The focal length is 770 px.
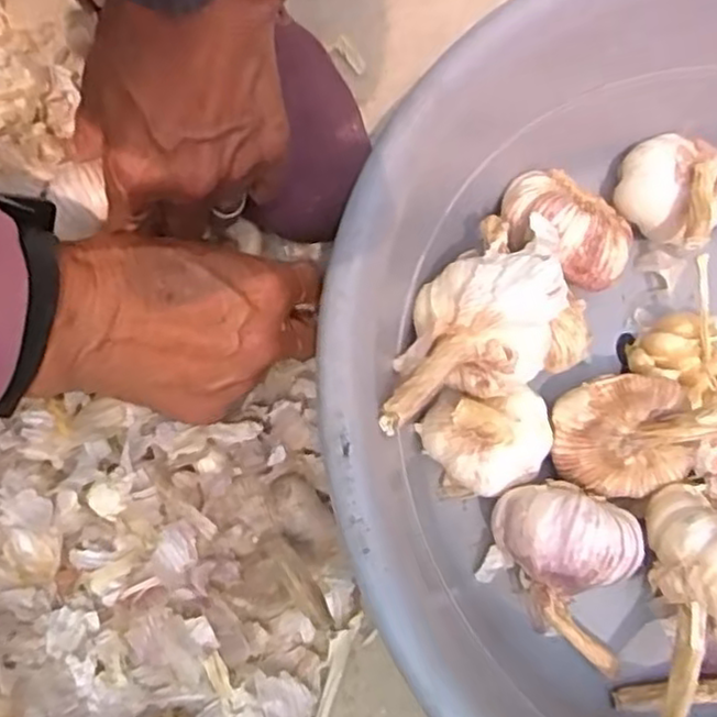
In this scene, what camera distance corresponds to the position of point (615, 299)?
16.02 inches

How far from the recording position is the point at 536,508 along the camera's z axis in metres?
0.32

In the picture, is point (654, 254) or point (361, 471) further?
point (654, 254)

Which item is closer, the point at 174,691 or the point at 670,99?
the point at 174,691

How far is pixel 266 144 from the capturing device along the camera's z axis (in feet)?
1.08

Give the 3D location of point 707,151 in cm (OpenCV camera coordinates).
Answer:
(17.6, -10.5, 38.7)

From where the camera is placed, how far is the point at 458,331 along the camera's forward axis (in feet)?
1.03

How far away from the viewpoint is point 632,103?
0.39 m

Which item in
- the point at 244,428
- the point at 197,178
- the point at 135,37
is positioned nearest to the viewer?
the point at 135,37

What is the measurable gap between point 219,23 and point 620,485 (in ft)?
0.85

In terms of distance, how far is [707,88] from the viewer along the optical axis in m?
0.39

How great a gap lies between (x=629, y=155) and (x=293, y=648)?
297 mm

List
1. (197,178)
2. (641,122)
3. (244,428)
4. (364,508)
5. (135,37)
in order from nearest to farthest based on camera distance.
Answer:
(364,508), (135,37), (197,178), (244,428), (641,122)

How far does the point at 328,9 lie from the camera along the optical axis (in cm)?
46.0

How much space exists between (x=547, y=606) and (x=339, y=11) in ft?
1.15

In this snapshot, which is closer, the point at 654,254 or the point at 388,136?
the point at 388,136

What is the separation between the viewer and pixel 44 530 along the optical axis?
34.6cm

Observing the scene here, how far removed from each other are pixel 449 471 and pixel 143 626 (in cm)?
15.5

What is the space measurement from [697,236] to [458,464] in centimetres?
15.3

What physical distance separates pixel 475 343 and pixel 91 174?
0.19 metres

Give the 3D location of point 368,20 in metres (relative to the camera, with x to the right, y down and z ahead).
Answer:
(0.006, -0.201, 0.457)

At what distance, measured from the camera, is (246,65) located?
0.30m

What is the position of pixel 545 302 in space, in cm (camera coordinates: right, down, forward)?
(7.6, -2.2, 31.1)
